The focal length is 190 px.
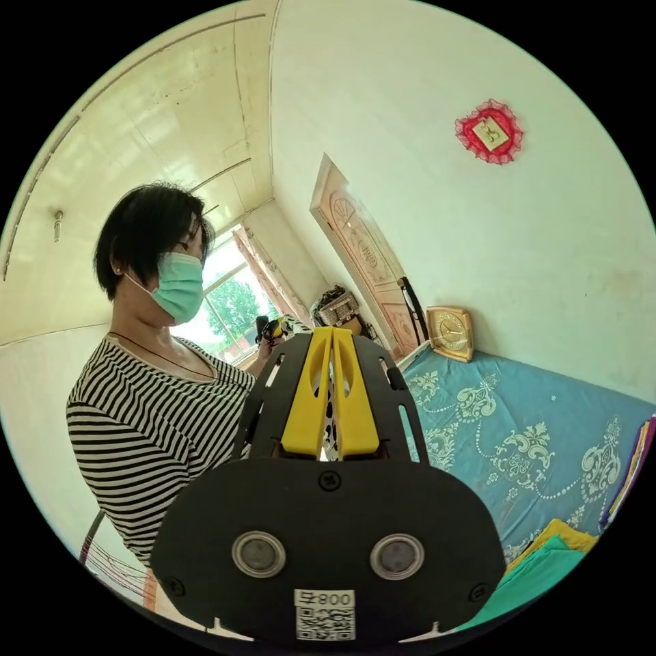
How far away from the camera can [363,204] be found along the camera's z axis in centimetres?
153.4

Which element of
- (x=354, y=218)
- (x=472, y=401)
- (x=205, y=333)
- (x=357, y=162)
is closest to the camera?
(x=472, y=401)

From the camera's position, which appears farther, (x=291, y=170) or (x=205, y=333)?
(x=205, y=333)

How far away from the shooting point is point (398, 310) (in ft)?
7.171

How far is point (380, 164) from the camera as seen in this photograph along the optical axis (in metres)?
0.946

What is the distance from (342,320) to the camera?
2.944 meters

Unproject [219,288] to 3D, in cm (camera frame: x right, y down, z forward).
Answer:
(-253.6, -103.5, 388.8)

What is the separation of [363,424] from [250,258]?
13.976 feet

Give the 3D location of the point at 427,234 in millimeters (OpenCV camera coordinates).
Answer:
(625, -635, 1026)

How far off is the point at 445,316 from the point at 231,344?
4.095 m

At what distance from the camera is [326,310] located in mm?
2920

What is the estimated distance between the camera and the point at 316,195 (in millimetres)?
2117

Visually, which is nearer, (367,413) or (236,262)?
(367,413)

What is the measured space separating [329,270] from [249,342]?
7.479 feet

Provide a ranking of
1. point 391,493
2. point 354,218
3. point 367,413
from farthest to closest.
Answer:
point 354,218, point 367,413, point 391,493

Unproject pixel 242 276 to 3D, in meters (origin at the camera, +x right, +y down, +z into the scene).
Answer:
(-1.969, -1.296, 3.939)

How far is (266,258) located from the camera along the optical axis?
368.5 centimetres

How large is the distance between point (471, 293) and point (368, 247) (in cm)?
126.7

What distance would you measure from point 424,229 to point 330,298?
2.090 m

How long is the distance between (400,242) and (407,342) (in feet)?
4.690

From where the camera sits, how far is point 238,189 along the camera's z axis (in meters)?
2.720

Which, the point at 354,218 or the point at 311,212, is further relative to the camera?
the point at 311,212

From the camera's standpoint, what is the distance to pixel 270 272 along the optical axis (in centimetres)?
367.1
